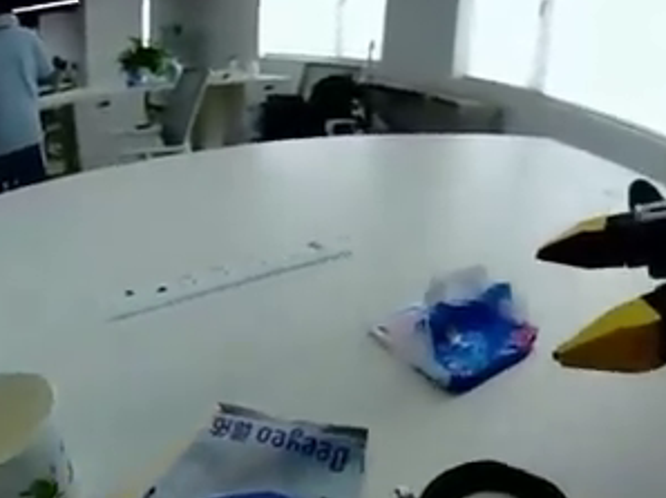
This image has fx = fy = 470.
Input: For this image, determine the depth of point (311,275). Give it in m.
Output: 0.511 metres
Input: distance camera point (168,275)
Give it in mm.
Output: 491 millimetres
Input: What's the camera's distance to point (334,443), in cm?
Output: 26.8 centimetres
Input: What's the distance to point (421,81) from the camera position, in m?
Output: 3.013 metres
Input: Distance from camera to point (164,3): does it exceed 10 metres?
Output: no
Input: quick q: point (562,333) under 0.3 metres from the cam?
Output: no
